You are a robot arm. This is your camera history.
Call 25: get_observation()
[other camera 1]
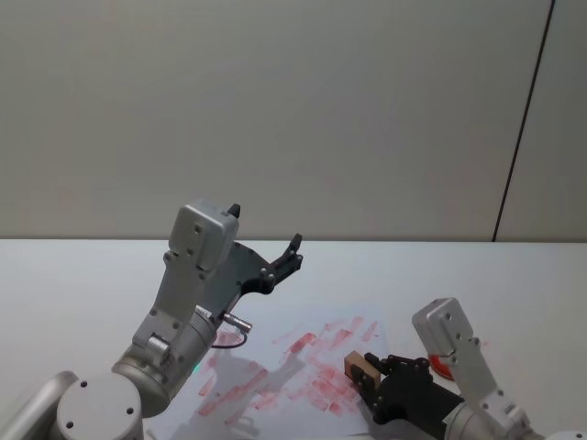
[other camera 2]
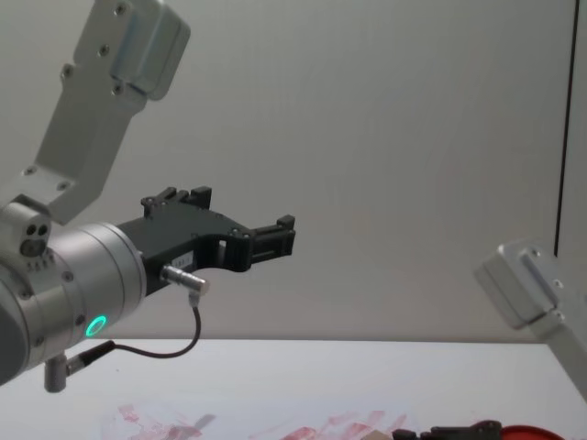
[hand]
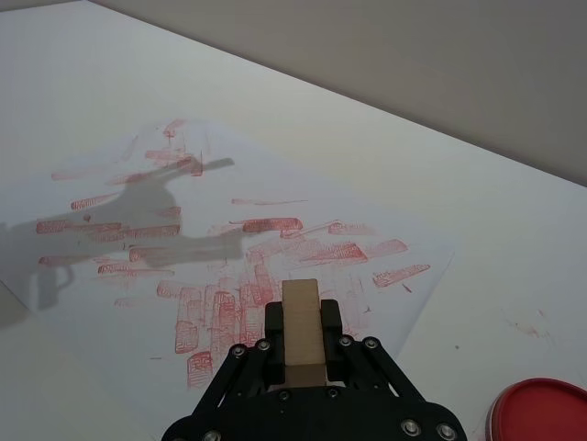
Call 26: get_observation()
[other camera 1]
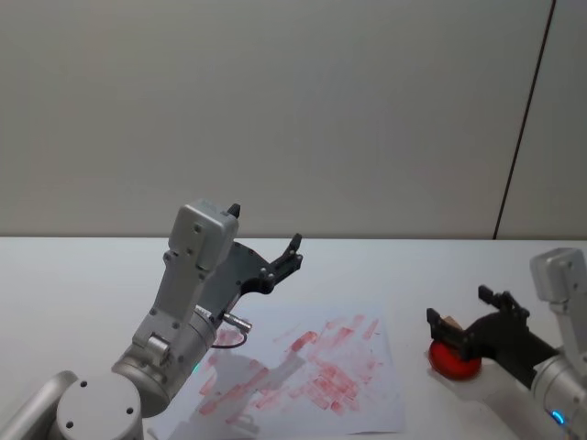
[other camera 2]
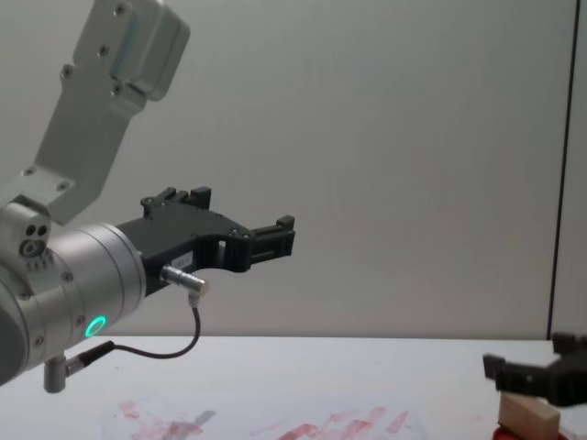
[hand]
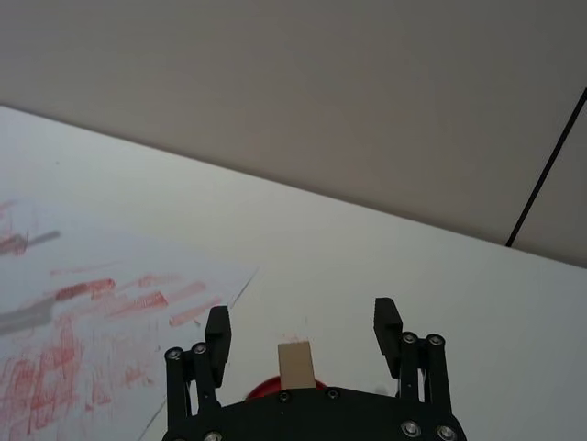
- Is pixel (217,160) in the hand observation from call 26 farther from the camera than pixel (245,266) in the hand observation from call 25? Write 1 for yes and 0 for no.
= 1
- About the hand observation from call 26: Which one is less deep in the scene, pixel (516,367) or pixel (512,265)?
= pixel (516,367)
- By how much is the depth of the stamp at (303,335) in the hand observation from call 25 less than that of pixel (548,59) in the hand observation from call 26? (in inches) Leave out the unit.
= 4.2
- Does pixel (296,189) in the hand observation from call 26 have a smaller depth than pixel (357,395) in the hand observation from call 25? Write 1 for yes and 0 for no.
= 0
